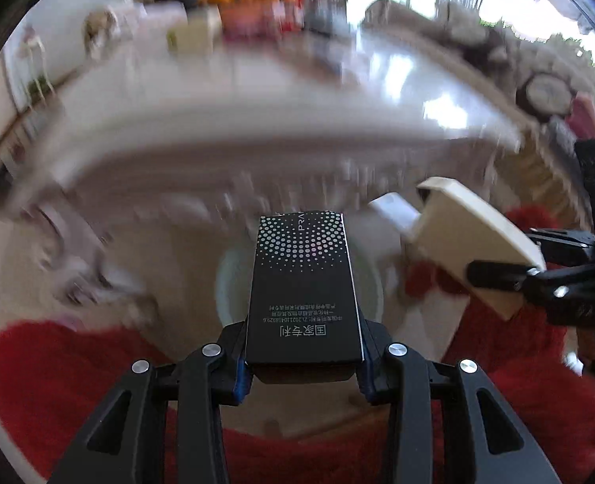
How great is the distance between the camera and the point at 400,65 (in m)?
0.278

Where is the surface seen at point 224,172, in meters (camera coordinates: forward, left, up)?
(0.210, 0.067, 0.063)

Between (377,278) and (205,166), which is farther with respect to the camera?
(377,278)

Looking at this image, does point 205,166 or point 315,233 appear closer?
point 315,233

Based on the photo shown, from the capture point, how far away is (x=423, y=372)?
5.8 cm

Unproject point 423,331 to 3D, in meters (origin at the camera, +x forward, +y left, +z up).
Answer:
(0.575, -0.346, -0.245)

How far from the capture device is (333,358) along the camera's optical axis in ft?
0.229

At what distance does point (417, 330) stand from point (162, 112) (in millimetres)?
691

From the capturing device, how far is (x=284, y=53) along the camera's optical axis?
0.219 metres

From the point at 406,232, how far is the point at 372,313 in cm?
24.2

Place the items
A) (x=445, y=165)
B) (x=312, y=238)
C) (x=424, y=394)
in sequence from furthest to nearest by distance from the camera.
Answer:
(x=445, y=165) → (x=312, y=238) → (x=424, y=394)

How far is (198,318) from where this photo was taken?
0.516 metres

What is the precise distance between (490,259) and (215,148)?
193 millimetres

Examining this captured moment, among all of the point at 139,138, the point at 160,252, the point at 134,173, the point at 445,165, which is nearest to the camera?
the point at 139,138

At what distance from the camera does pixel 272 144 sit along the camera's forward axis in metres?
0.167

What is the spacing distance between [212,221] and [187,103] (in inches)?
5.96

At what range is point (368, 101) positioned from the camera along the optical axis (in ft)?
0.552

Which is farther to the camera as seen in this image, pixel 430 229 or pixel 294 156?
pixel 294 156

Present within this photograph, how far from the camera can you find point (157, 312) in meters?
0.461

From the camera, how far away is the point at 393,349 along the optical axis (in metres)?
0.069

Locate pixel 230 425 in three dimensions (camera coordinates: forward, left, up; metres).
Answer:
(0.403, 0.149, -0.396)

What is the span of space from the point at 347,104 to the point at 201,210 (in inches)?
7.17

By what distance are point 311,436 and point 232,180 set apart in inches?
15.72
